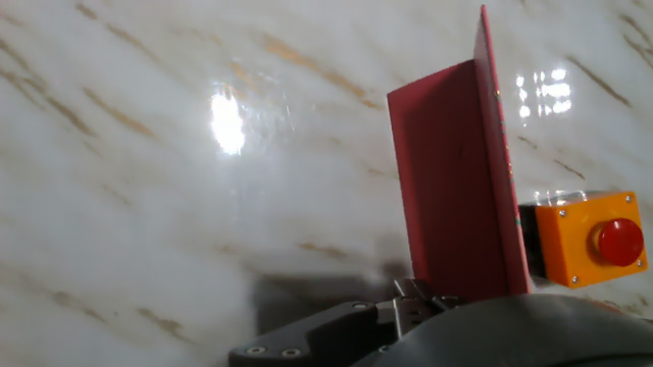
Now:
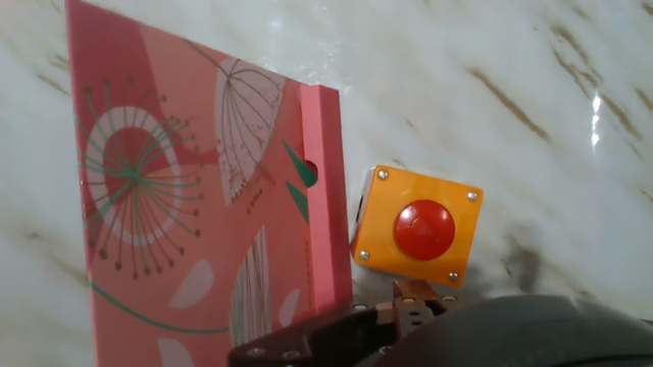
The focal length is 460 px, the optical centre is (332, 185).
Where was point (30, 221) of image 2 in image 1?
[220, 239]
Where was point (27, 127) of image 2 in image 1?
[205, 154]
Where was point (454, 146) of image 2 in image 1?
[563, 120]
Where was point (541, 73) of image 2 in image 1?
[617, 53]
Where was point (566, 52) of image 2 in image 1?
[632, 34]
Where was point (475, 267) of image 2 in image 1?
hidden
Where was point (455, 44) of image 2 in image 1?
[551, 36]
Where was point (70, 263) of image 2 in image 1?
[263, 270]
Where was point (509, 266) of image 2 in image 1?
hidden
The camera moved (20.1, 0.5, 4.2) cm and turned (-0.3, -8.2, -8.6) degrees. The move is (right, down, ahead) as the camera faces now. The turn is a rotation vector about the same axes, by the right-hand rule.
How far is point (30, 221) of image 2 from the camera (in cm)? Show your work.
Match in image 1: (220, 239)
Lens distortion: small
Without the rotation = (220, 239) rotated by (0.3, 8.2, 8.6) degrees = (281, 223)
Disparity in x = 281 - 30 = 251 px
Pixels from centre = 281 - 332 = -51 px
Depth = (focal length * move right - pixels from centre * move ahead) / disparity = (460 * 20.1 - (-51) * 4.2) / 251 = (9246 - (-214.2)) / 251 = 9460.2 / 251 = 37.7 cm
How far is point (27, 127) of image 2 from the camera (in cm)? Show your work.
Match in image 1: (205, 154)
Lens distortion: small
Without the rotation = (205, 154) rotated by (0.3, 8.2, 8.6) degrees = (279, 139)
Disparity in x = 279 - 27 = 252 px
Pixels from centre = 279 - 332 = -53 px
Depth = (focal length * move right - pixels from centre * move ahead) / disparity = (460 * 20.1 - (-53) * 4.2) / 252 = (9246 - (-222.6)) / 252 = 9468.6 / 252 = 37.6 cm
